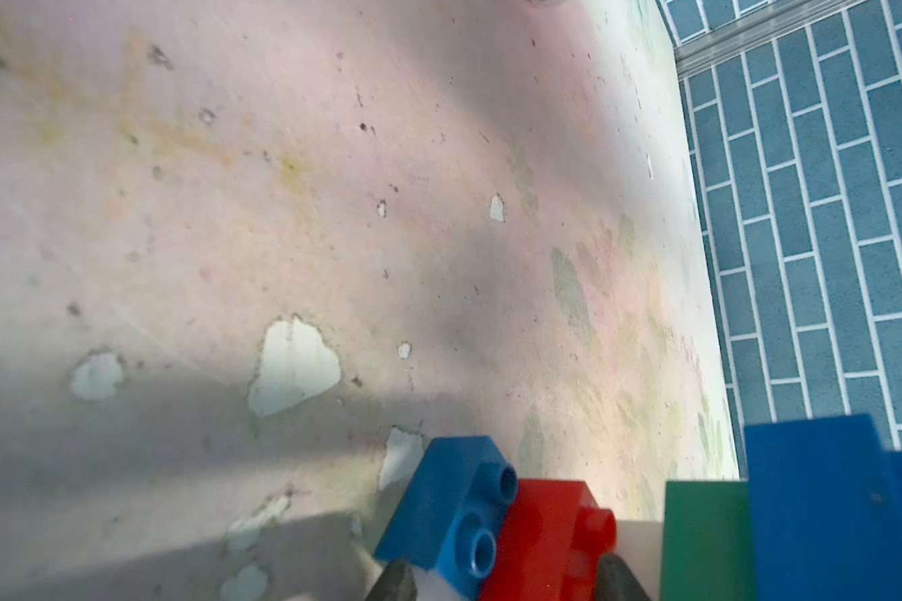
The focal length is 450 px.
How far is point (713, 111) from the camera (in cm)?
68.6
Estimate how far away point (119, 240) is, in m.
0.069
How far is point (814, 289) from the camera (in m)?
0.606
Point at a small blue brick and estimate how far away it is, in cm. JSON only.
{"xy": [452, 511], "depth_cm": 9.6}
